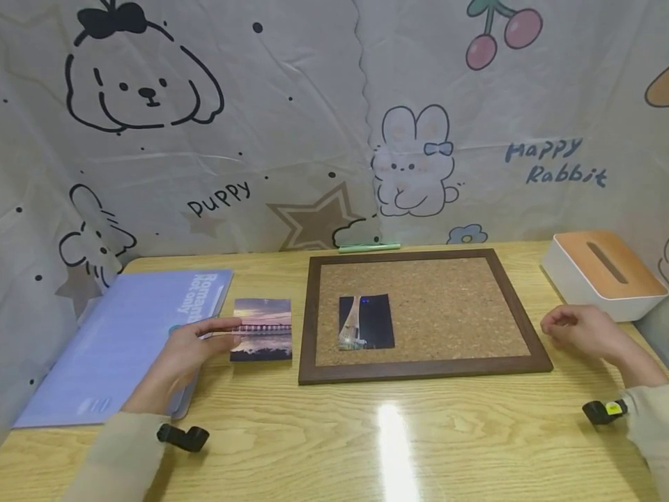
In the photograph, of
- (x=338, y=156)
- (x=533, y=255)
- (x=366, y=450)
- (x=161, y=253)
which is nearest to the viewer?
(x=366, y=450)

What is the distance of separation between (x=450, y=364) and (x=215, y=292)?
0.466 metres

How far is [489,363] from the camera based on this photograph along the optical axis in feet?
1.733

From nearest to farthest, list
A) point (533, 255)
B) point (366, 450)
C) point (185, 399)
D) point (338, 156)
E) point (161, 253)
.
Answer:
point (366, 450), point (185, 399), point (338, 156), point (533, 255), point (161, 253)

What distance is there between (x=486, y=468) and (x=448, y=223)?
48.3 centimetres

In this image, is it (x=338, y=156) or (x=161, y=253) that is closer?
(x=338, y=156)

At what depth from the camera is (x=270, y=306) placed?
60.4 centimetres

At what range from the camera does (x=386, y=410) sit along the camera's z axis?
500mm

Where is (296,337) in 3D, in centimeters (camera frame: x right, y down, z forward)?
(-6.4, 16.5, 59.3)

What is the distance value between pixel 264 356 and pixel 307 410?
10.8cm

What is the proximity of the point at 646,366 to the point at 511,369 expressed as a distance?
175 millimetres

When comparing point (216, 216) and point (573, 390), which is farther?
point (216, 216)

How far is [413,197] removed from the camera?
67.7 centimetres

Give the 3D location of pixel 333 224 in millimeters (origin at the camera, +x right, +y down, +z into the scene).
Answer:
(0, -62, 733)

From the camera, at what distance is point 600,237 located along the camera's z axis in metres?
0.607

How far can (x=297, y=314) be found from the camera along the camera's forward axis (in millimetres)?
634

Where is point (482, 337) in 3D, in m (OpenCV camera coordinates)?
(0.252, 0.164, 0.562)

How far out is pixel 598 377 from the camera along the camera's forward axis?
1.629 feet

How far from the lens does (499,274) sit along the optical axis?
0.666m

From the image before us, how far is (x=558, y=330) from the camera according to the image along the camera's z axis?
49.5 centimetres

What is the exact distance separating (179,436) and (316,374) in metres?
0.195

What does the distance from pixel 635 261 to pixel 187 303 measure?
0.821 metres

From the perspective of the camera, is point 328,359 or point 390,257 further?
point 390,257
